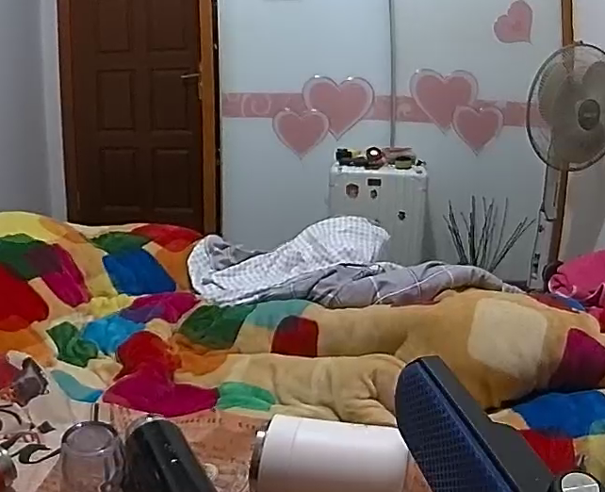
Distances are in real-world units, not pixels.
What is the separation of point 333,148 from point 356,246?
1.128 metres

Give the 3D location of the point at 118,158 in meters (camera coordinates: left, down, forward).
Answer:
(0.986, -0.470, 3.007)

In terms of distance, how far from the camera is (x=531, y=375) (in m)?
0.827

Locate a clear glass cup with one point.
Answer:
[89, 472]

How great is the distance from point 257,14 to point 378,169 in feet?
2.603

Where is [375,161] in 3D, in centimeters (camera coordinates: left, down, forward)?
(-27.5, -30.2, 213.0)

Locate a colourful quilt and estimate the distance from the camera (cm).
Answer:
(212, 321), 105.1 cm

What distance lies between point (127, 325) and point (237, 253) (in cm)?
35.2

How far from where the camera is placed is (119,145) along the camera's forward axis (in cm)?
298.4

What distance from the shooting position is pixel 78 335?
1.016 meters

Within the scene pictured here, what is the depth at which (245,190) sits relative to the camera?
2.410m

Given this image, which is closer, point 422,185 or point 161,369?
point 161,369

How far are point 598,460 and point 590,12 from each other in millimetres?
1892

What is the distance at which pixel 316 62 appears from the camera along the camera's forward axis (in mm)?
2261

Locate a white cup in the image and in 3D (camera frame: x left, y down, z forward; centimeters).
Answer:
(335,465), at (-3.7, 19.2, 49.4)

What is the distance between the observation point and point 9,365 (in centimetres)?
75.6

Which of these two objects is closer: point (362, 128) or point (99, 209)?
point (362, 128)

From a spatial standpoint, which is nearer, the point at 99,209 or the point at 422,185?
the point at 422,185

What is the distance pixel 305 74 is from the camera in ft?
7.465

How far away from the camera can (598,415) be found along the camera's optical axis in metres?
0.764
